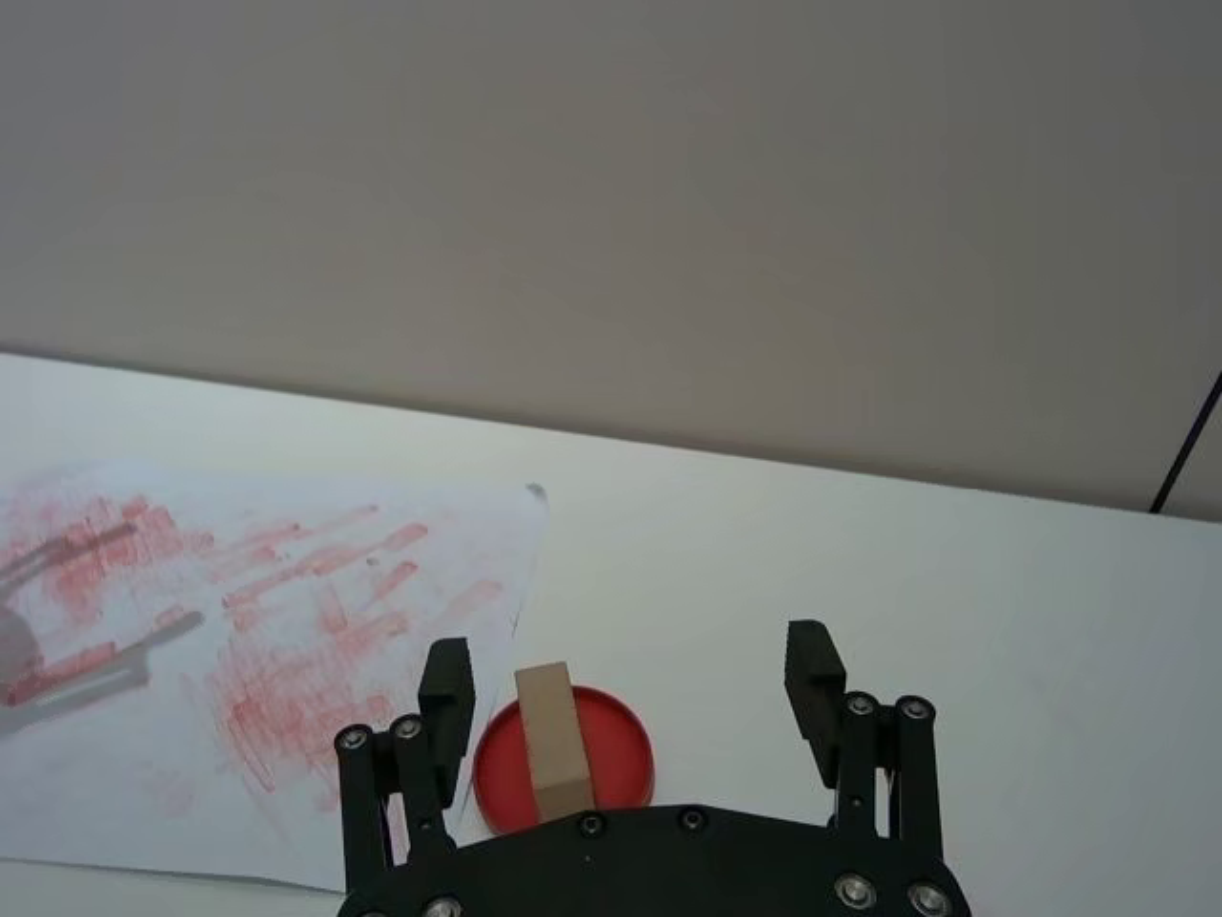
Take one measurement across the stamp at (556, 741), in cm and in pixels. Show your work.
Physical size ≈ 1.7 cm
Edges: (526, 746), (581, 737)
Size in the image = √((581 - 526)² + (746 - 737)²) = 56 px
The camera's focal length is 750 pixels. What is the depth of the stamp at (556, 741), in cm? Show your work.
Depth = focal length × physical size / size in the image = 750 × 1.7 / 56 = 22.8 cm
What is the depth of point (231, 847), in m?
0.262
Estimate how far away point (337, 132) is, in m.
0.372
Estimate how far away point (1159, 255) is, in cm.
29.7
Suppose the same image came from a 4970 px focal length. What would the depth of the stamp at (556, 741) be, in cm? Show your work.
Depth = focal length × physical size / size in the image = 4970 × 1.7 / 56 = 150.9 cm
